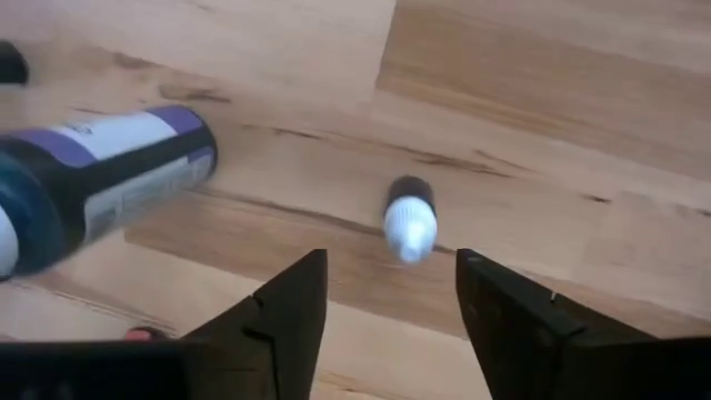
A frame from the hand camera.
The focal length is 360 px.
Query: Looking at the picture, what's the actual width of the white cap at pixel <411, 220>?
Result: 1.7 centimeters
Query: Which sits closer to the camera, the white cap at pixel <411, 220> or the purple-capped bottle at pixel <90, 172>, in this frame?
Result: the purple-capped bottle
